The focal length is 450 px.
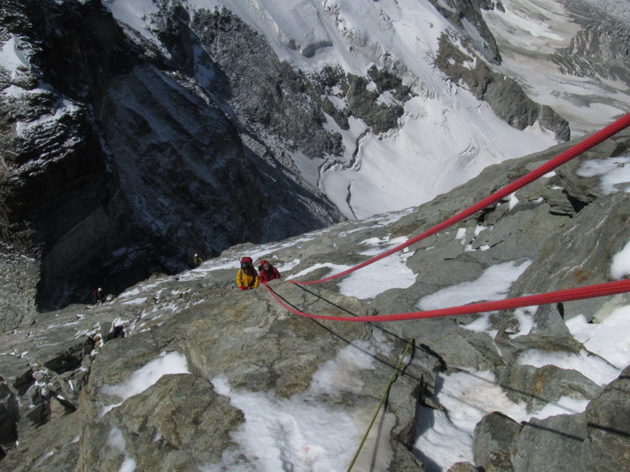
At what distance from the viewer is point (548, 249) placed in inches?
288

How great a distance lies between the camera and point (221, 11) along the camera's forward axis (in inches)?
1868

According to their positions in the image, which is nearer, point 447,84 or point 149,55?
point 149,55

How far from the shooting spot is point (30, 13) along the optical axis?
781 inches

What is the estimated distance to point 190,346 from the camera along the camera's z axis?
18.4ft

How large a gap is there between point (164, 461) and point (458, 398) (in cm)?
303

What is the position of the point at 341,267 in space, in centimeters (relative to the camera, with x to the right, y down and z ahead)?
(77, 92, 1279)

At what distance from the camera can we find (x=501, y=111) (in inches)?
2182

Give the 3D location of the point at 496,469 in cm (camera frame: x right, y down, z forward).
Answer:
(151, 195, 369)

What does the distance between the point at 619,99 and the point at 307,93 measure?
160 feet

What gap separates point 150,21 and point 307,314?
43703 mm

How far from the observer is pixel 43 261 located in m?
20.0

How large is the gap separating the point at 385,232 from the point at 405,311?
28.6ft

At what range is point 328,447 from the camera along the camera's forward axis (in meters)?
3.94

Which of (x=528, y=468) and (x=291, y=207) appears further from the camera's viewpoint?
(x=291, y=207)

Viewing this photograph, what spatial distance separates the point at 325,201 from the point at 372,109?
691 inches

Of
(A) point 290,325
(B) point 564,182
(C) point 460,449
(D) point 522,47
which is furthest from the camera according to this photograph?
(D) point 522,47

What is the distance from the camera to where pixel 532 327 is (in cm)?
597

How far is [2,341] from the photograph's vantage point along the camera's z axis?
1337cm

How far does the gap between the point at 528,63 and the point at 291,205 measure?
190 feet

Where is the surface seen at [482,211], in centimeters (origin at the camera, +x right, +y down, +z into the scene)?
(418, -62, 1105)

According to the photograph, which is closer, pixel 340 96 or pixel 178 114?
pixel 178 114

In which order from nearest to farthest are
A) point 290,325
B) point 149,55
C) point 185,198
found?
1. point 290,325
2. point 185,198
3. point 149,55
